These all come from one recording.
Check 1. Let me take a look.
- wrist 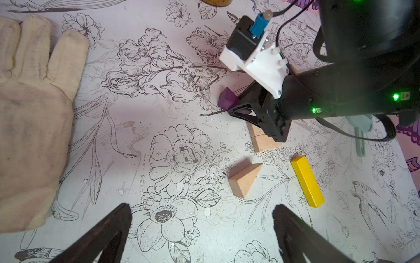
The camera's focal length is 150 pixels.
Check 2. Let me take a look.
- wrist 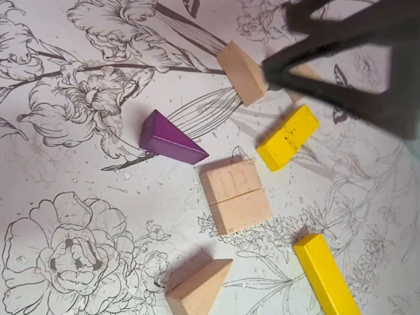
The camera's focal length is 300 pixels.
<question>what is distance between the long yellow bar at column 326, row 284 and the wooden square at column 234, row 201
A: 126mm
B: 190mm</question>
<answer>A</answer>
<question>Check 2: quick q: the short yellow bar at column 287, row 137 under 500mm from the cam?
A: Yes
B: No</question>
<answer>A</answer>
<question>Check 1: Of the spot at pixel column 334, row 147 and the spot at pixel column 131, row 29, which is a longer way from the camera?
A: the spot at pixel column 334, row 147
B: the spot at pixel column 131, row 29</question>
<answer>A</answer>
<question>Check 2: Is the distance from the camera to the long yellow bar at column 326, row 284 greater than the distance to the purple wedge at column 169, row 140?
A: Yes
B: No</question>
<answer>A</answer>
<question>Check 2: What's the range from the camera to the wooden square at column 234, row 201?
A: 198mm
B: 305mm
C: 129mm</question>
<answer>B</answer>
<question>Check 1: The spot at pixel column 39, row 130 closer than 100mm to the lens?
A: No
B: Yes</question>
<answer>A</answer>
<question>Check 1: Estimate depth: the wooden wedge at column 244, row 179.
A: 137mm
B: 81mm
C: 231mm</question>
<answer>C</answer>
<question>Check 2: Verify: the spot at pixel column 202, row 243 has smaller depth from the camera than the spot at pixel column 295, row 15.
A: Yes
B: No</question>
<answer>B</answer>
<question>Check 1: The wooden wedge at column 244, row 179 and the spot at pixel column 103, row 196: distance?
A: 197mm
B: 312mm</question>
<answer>A</answer>
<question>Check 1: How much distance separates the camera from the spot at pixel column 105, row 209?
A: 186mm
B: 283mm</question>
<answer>A</answer>
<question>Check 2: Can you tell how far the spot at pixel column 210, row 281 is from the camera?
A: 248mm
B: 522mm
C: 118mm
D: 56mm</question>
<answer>A</answer>
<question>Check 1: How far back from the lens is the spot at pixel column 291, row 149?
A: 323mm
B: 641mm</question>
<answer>A</answer>
